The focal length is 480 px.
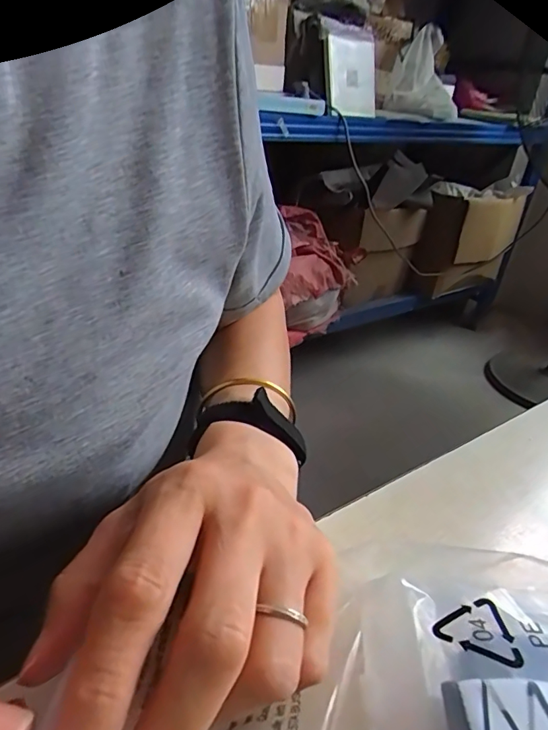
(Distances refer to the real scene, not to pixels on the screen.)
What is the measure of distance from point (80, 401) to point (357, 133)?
50.65 inches

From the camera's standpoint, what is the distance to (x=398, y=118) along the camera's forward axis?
124.4 centimetres

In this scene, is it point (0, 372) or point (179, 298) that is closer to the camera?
point (0, 372)

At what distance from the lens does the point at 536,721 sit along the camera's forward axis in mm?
129

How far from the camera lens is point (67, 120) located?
0.512 feet

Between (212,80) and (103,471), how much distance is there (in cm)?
16.9

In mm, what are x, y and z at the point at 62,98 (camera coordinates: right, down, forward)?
(-68, -85, 154)

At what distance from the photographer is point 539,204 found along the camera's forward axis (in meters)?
1.646

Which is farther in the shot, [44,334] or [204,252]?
[204,252]

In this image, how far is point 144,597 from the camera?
0.407 ft

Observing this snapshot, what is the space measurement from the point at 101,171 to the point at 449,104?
150.6 centimetres

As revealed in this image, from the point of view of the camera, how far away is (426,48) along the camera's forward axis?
53.50 inches

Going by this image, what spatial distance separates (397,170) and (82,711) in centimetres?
139.8

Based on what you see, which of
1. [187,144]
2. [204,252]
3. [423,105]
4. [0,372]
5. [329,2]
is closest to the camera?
[0,372]

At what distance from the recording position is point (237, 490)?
0.160 metres

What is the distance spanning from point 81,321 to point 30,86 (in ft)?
0.255

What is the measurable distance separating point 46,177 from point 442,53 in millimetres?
1746

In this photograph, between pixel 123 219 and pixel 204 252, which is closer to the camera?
pixel 123 219

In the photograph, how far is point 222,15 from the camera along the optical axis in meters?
0.189

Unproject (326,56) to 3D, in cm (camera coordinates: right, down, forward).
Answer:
(12.4, -73.0, 113.9)

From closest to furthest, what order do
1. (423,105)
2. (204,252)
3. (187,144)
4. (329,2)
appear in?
(187,144)
(204,252)
(329,2)
(423,105)

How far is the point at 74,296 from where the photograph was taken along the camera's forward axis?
7.09 inches

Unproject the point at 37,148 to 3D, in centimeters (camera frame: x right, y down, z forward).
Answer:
(-7.5, -6.9, 15.3)
